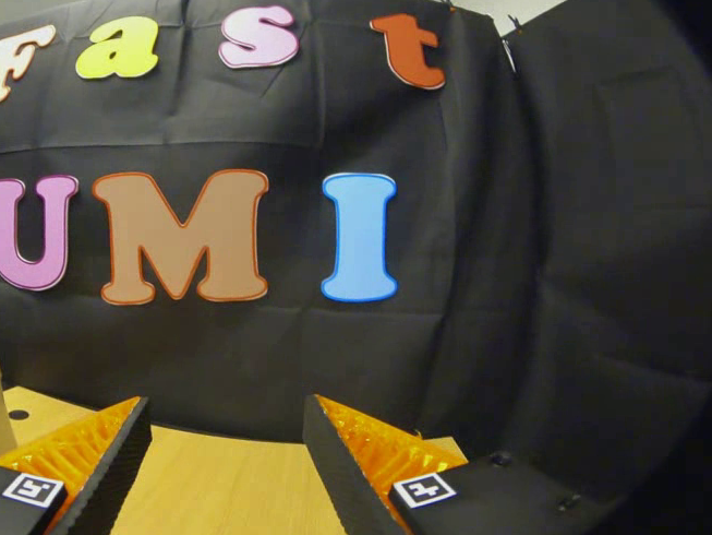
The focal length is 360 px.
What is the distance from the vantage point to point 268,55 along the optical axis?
2.348ft

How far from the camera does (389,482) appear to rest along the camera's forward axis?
86 mm

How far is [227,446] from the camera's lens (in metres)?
0.668

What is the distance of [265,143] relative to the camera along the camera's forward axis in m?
0.707

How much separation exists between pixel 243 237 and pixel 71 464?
668 mm

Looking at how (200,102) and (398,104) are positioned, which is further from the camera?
(398,104)

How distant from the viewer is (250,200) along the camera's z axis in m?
0.700

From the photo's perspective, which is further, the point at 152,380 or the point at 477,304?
the point at 477,304

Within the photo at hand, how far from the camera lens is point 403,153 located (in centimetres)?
78.5

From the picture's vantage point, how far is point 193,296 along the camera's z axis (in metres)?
0.681

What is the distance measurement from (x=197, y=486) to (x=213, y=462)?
3.69 inches

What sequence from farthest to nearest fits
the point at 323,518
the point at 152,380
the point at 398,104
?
the point at 398,104
the point at 152,380
the point at 323,518

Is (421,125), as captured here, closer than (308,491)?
No

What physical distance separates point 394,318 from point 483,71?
0.796 meters

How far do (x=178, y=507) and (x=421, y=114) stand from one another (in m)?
1.048

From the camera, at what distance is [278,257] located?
71.7 centimetres

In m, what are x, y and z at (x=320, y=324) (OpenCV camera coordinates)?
(-0.072, 0.134, 0.743)

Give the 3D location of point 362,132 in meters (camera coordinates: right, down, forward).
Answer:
(0.034, -0.338, 0.762)

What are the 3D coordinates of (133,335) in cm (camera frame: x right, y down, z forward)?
(-47.1, 17.2, 65.4)

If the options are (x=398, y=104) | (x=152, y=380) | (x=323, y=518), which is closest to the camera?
(x=323, y=518)

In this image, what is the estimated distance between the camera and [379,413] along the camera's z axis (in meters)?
0.790

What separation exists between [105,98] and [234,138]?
1.175 feet

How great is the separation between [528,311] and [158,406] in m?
0.954
